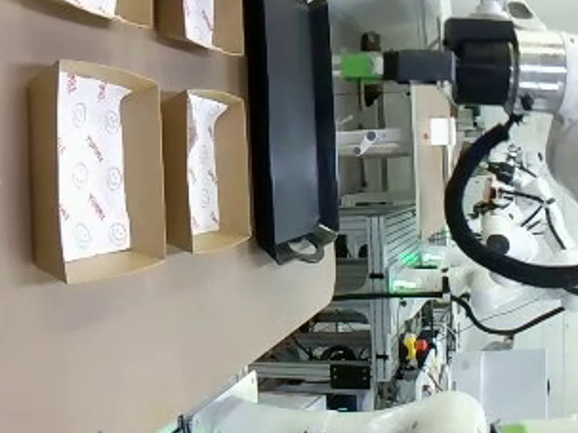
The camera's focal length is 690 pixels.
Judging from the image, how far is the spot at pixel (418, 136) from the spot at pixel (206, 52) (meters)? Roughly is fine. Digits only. 1.86
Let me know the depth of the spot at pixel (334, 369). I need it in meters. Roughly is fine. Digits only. 2.52
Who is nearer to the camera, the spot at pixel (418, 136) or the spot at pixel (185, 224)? spot at pixel (185, 224)
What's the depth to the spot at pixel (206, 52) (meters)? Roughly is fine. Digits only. 0.69
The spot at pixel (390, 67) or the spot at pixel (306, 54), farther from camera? spot at pixel (306, 54)
